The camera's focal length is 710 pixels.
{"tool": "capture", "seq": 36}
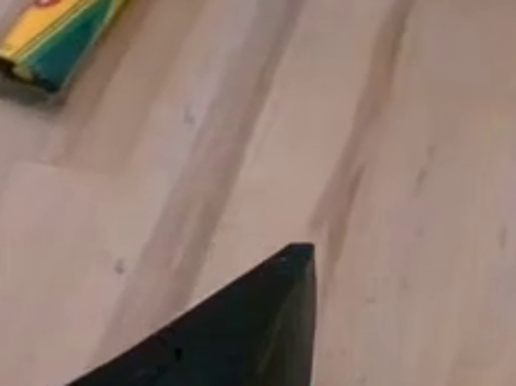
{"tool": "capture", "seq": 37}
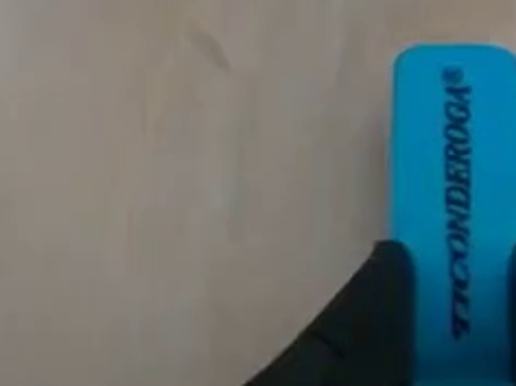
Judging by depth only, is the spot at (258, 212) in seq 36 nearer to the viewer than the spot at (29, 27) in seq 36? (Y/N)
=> Y
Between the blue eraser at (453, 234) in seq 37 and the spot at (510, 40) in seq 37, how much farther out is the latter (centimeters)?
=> around 3.6 cm
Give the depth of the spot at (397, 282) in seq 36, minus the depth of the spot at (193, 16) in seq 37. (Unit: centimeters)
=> 9.9 cm
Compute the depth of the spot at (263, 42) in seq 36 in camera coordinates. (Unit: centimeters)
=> around 30.5 cm
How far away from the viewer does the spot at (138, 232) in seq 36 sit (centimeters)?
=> around 27.8 cm
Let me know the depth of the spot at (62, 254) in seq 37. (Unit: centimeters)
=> around 13.0 cm
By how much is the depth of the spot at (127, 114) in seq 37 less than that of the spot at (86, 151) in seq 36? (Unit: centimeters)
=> 16.4 cm
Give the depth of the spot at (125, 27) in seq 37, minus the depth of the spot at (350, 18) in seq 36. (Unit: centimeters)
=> -15.6 cm
